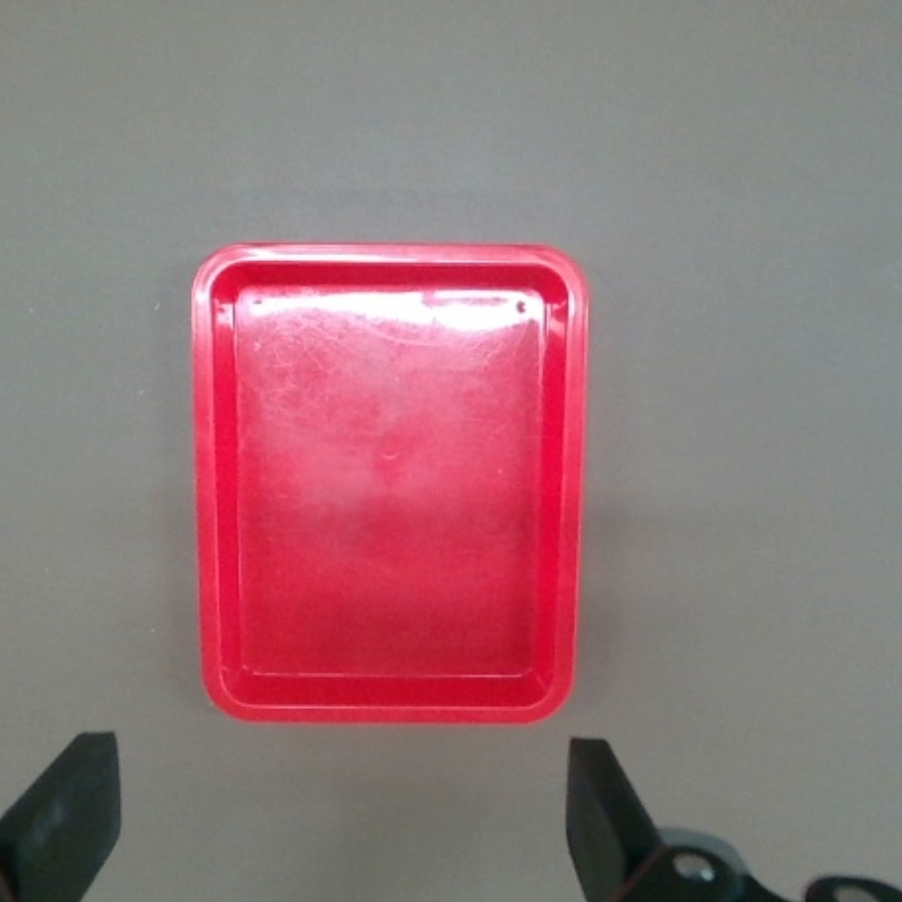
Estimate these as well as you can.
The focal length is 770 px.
How far is the plain red tray near <389, 393> from where the picture was taken? Use millimetres. Tell me briefly. -> 543 mm.
Looking at the plain red tray near <389, 393>, how wide is it? Use millimetres. Tell me briefly. -> That'd be about 261 mm.
